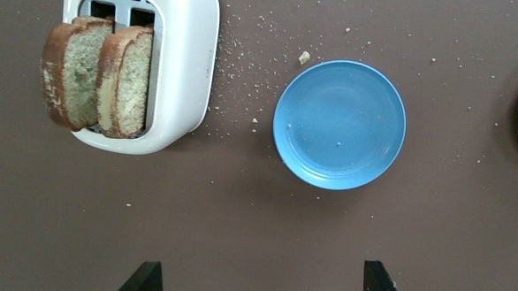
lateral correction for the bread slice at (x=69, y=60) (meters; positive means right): -0.18
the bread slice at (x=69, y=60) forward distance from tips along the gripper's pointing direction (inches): 6
